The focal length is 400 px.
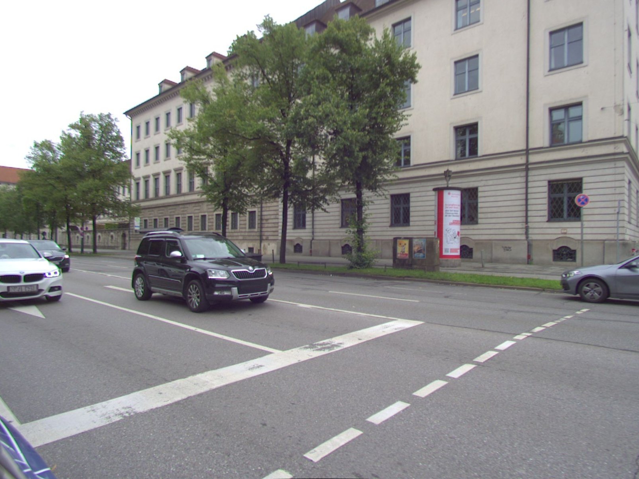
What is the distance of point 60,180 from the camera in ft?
136

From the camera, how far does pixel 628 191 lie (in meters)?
20.4

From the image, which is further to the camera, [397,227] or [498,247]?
[397,227]

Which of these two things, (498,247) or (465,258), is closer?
(498,247)

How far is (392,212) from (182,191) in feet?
100

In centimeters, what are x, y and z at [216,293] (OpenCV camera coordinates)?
(-212, 108, 822)

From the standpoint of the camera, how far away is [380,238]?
96.6ft

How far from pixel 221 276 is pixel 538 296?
922cm

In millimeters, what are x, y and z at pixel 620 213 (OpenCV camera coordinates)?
(15058, -1261, 19717)

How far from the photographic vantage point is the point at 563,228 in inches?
843

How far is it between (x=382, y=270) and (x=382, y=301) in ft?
31.8

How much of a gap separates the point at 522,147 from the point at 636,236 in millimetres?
8857

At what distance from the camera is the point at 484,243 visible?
24.2 meters

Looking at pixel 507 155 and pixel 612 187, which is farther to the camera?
pixel 507 155

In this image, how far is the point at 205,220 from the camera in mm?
46117

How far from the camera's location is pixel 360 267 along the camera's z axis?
19368 millimetres

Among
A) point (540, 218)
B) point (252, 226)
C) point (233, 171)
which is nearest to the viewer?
point (540, 218)

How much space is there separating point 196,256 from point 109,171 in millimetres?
42826

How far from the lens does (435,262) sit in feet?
57.8

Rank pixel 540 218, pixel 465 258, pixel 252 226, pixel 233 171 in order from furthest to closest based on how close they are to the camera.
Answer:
pixel 252 226, pixel 233 171, pixel 465 258, pixel 540 218

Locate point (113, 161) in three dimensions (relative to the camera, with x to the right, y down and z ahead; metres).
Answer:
(-22.57, -8.28, 43.94)

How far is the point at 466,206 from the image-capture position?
83.0 ft

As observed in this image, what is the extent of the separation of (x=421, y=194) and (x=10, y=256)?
22752 mm
